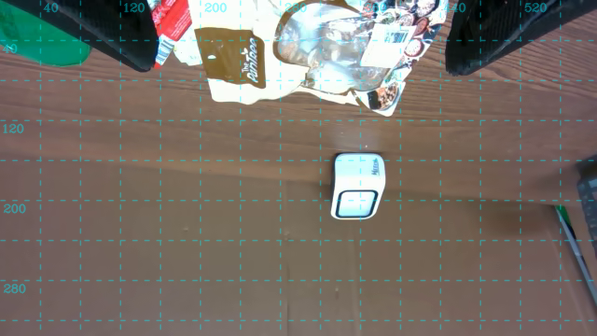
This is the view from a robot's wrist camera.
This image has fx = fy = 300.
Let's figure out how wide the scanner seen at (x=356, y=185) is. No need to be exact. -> 94mm
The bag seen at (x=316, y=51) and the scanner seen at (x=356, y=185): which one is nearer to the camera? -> the bag
